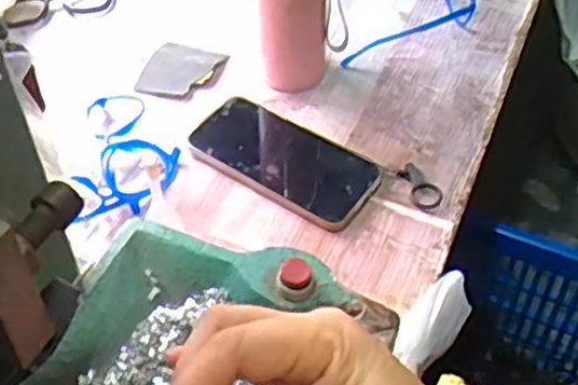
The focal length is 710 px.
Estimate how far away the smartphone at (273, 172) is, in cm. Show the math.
Edges: (205, 118), (364, 204)
Actual size across the view ≈ 15.4 cm
Apparent size = √((364 − 205)² + (204 − 118)²) = 181 px
Distance = focal length × actual size / apparent size = 710 × 15.4 / 181 = 60.4 cm
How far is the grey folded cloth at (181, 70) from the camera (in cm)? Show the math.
Edges: (135, 90), (229, 57)
Actual size across the view ≈ 9.8 cm
Apparent size = √((229 − 135)² + (90 − 57)²) = 100 px
Distance = focal length × actual size / apparent size = 710 × 9.8 / 100 = 69.6 cm
